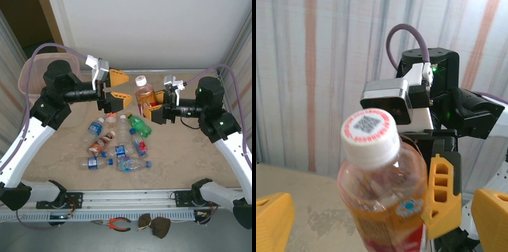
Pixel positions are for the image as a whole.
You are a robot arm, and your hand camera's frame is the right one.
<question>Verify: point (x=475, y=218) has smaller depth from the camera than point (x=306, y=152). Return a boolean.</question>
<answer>True</answer>
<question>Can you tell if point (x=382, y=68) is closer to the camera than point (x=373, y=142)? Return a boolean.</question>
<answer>False</answer>
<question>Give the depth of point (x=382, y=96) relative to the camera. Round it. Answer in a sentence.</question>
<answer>Point (x=382, y=96) is at a depth of 18 centimetres.</answer>
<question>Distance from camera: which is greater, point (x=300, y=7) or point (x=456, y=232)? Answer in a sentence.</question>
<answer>Checking point (x=300, y=7) against point (x=456, y=232), the farther from the camera turns out to be point (x=300, y=7).</answer>
